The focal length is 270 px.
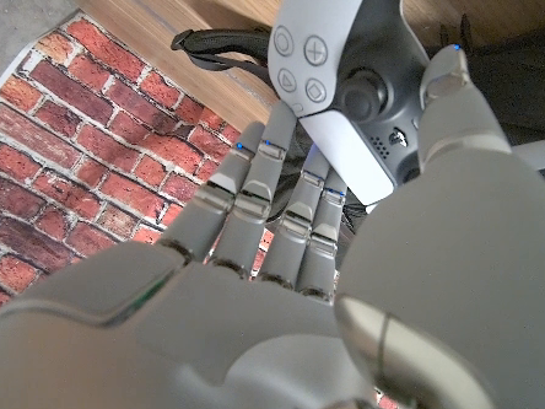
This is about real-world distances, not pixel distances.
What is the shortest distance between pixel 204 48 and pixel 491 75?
1.141 feet

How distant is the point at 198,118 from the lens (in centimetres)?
78.7

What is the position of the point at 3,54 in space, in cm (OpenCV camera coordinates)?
(-58.4, -30.3, 70.0)

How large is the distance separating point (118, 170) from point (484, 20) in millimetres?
799

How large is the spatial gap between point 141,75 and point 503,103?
852mm

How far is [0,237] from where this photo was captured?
741mm

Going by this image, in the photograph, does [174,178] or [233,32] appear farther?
[174,178]

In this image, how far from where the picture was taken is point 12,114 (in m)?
0.75

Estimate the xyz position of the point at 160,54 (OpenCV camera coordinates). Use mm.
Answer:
(-258, -326, 700)

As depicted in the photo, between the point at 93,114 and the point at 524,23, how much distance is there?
0.89 m

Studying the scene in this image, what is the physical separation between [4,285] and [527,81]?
0.99 meters

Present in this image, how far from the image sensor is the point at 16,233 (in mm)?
745

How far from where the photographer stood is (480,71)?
187 millimetres

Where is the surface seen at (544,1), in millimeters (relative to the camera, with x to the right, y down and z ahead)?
(189, -130, 171)

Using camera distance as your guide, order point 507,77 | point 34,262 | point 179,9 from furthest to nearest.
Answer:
point 34,262, point 179,9, point 507,77

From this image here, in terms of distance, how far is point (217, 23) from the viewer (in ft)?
1.46

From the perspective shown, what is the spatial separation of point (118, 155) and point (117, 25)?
284mm

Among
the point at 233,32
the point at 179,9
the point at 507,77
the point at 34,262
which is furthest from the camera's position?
the point at 34,262

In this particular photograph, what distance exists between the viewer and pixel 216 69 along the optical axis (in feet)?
1.44

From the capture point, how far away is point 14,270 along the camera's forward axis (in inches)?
28.58

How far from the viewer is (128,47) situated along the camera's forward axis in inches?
31.20

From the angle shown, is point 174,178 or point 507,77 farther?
point 174,178
